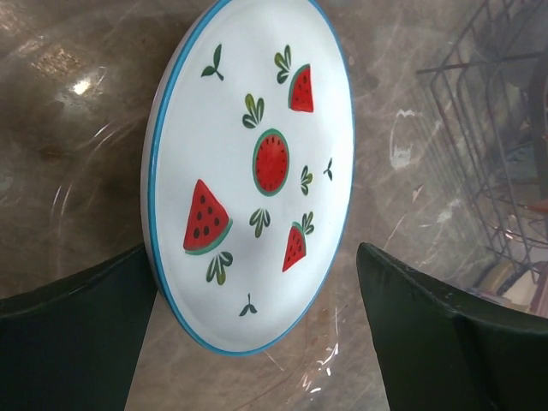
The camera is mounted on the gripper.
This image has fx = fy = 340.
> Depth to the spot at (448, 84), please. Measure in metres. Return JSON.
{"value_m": 0.352}
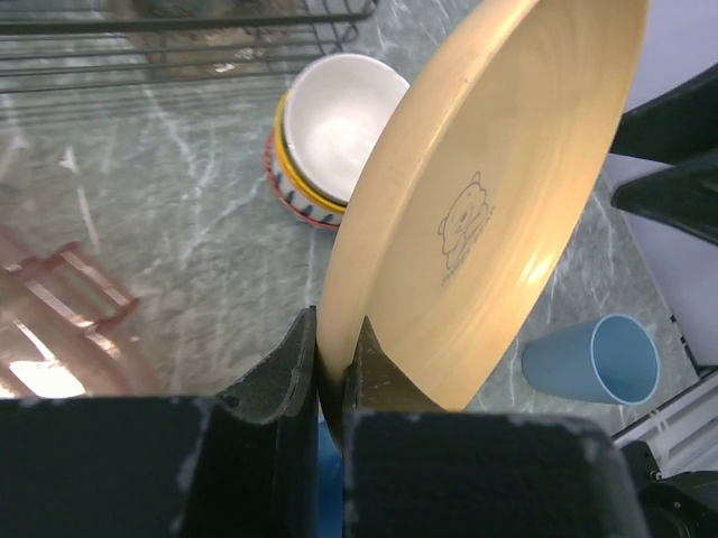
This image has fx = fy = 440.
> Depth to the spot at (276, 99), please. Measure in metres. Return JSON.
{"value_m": 0.448}
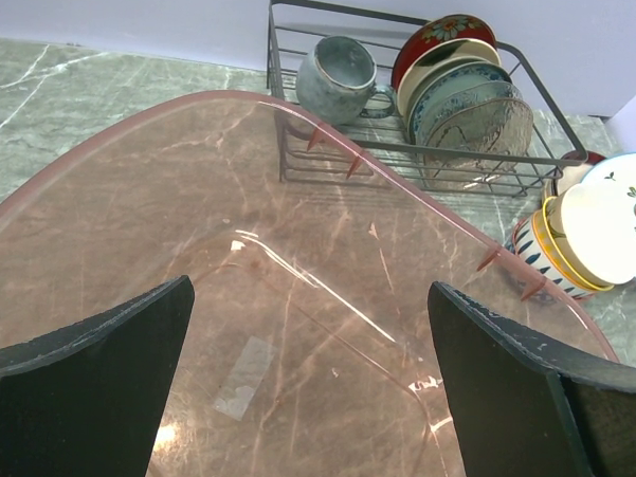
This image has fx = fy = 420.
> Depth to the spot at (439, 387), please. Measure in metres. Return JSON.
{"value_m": 0.420}
